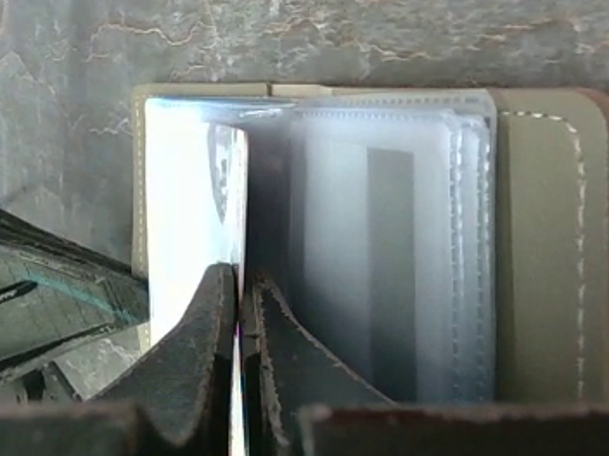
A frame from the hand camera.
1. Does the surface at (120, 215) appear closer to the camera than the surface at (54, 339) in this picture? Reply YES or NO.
NO
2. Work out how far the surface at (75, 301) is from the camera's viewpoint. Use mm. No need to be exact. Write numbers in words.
one hundred ninety-nine millimetres
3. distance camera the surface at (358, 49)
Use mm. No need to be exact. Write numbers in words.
one hundred forty millimetres
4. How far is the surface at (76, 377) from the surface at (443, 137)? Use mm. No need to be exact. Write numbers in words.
two hundred twenty-six millimetres
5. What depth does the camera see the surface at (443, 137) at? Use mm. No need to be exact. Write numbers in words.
one hundred eleven millimetres
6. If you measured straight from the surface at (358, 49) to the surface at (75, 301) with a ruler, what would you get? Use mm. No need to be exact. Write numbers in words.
one hundred sixteen millimetres
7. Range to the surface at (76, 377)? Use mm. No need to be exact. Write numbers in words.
two hundred eighty-six millimetres
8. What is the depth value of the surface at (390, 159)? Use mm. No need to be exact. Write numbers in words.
one hundred twenty-one millimetres
